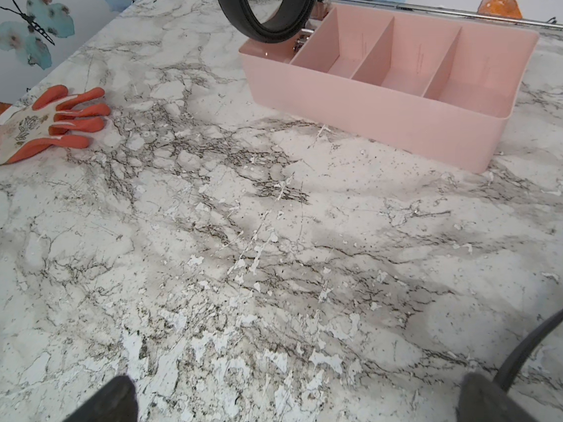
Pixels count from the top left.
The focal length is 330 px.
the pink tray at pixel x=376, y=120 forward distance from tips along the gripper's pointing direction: 28 cm
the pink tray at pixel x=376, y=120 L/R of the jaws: right
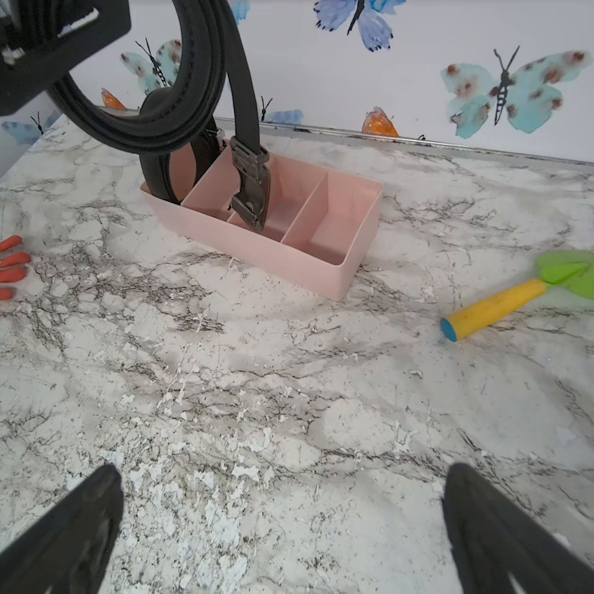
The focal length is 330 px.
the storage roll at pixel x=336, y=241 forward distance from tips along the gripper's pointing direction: 35 cm
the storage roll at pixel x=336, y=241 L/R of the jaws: right
